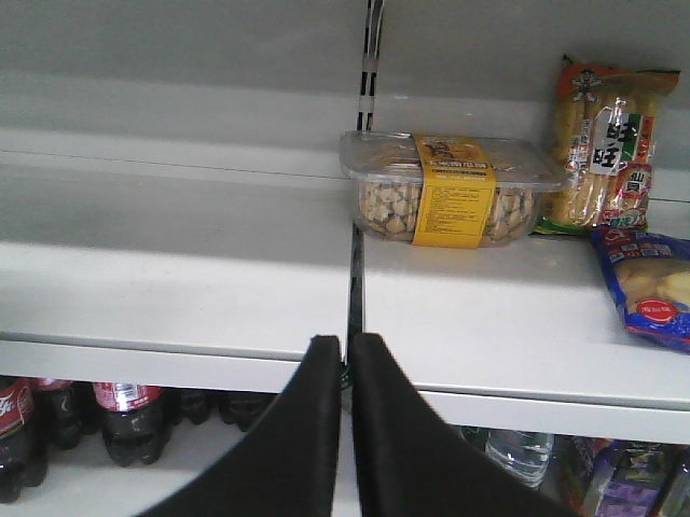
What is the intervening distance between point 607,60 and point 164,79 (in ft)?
1.732

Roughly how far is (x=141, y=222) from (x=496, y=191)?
15.29 inches

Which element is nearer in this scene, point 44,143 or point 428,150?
point 428,150

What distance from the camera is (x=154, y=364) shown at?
1.367 feet

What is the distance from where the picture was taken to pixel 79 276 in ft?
1.641

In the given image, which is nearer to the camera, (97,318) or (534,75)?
(97,318)

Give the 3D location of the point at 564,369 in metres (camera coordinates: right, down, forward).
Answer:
(0.173, 0.100, 0.418)

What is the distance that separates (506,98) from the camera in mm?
647

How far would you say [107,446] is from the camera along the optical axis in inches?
25.11

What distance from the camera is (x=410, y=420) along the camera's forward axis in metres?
0.081

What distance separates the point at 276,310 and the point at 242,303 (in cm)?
3.2

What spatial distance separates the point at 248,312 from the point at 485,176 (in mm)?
268

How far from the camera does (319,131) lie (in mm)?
681

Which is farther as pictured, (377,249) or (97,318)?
(377,249)

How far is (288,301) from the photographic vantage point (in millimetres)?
485

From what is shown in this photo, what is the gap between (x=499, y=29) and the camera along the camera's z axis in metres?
0.612

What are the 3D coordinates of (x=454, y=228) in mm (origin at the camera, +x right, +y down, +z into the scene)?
(119, -14, 565)
